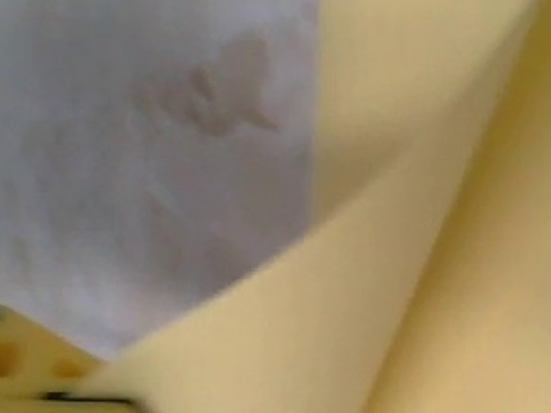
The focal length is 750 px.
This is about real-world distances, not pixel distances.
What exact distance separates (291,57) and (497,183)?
7.3 centimetres

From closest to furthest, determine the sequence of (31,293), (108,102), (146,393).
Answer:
(146,393), (108,102), (31,293)

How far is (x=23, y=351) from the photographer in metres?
0.146

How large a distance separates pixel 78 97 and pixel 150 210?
6.6 centimetres

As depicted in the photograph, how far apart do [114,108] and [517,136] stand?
0.170 m

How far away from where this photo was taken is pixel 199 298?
23.6cm

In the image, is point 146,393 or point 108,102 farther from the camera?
point 108,102

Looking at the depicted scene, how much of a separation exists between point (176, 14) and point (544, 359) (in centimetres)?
15.8

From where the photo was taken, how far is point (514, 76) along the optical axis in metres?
0.141

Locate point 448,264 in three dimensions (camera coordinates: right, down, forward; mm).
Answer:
(37, 12, 155)

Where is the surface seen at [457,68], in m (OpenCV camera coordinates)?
(0.038, -0.028, 0.153)

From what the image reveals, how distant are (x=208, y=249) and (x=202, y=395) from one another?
3.86 inches

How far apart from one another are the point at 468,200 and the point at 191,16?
118 mm

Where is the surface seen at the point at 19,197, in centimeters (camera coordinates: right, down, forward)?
(-11.2, -0.3, 35.3)

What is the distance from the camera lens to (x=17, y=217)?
1.161 ft

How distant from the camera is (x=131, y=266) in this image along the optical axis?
0.889ft

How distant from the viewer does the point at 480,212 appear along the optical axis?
0.148 m

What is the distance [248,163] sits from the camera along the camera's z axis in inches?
8.38

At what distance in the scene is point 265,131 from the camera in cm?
20.6

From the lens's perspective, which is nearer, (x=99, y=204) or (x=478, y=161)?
(x=478, y=161)

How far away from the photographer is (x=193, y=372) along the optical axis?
0.133 metres

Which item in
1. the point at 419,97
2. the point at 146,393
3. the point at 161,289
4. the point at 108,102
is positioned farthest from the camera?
the point at 108,102
